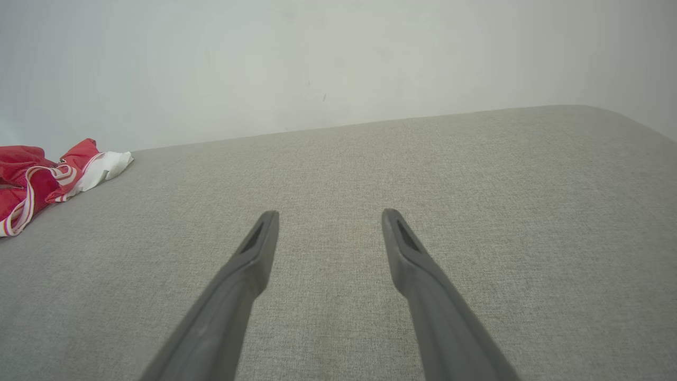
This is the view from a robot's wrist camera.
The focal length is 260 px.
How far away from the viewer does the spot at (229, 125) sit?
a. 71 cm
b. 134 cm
a.

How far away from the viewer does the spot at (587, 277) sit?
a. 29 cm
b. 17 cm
b.

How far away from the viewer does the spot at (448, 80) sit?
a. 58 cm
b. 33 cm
a.

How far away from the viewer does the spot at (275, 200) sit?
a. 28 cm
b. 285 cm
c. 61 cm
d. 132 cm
a.

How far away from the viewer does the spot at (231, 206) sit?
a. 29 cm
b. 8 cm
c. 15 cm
a.

